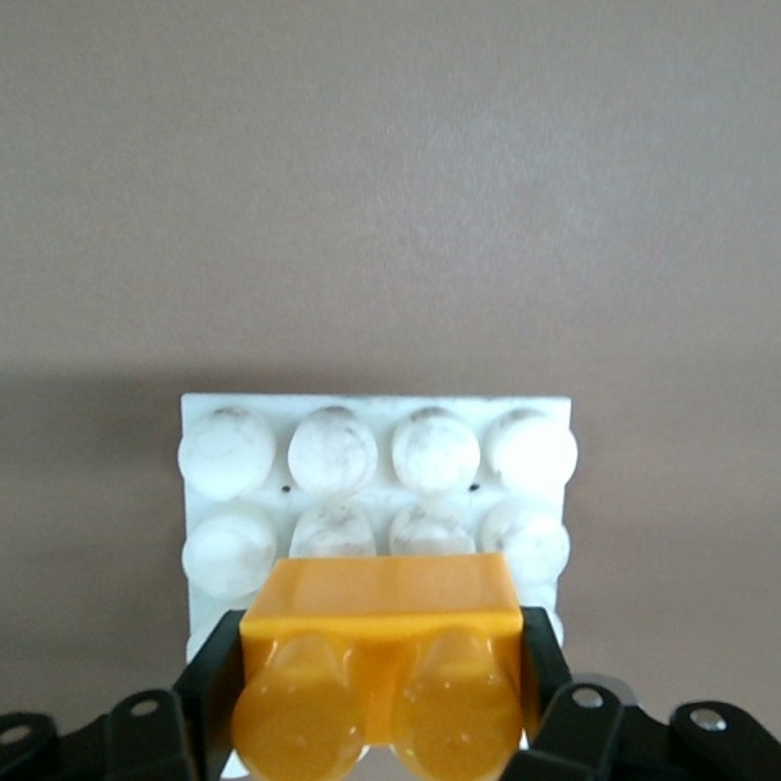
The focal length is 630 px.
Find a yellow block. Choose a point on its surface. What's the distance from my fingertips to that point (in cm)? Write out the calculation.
Where the fingertips would meet: pixel (386, 636), depth ≈ 16.4 cm
Yellow block: pixel (391, 650), depth ≈ 13.5 cm
Forward = object depth − fingertip depth = 13.5 − 16.4 = -2.9 cm
Right of the fingertips ≈ 0.3 cm
Down from the fingertips ≈ -0.8 cm
Distance = √(forward² + right² + down²) = √((-2.9)² + 0.3² + (-0.8)²) = 3.0 cm
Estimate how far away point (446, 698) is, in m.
0.122
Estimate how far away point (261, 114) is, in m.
0.188
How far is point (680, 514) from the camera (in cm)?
23.1
